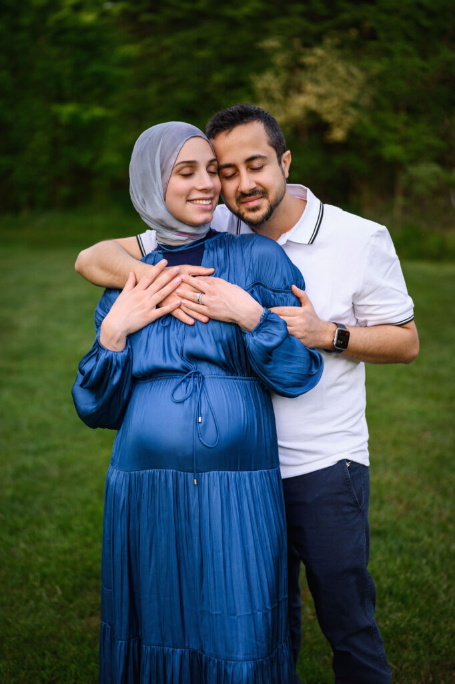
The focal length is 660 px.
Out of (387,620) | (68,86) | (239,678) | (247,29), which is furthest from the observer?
(68,86)

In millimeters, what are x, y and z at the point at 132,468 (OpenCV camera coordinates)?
(-309, 411, 2131)

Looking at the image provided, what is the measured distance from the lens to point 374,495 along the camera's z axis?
4.83 meters

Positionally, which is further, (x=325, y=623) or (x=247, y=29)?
(x=247, y=29)

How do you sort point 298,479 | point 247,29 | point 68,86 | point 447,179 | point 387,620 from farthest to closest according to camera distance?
point 68,86, point 247,29, point 447,179, point 387,620, point 298,479

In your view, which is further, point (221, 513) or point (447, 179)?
point (447, 179)

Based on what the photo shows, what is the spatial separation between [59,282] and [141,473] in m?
11.6

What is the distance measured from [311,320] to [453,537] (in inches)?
107

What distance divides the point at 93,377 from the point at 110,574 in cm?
66

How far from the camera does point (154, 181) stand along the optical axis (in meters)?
2.15

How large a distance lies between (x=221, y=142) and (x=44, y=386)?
5626mm

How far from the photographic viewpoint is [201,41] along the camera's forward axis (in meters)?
21.2

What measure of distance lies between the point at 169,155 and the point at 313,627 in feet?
8.38

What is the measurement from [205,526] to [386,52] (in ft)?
45.9

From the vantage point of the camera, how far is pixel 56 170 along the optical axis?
2444cm

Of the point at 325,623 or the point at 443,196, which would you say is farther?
the point at 443,196

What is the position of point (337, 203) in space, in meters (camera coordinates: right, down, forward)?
(3.56, -4.49, 21.25)

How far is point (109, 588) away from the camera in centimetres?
220

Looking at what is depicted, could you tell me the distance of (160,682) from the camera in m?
2.09

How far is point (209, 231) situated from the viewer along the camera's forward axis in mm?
2305

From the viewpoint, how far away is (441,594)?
140 inches

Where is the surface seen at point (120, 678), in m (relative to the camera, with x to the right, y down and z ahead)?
(-0.35, 1.10, 2.13)

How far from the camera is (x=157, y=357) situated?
2.09 m
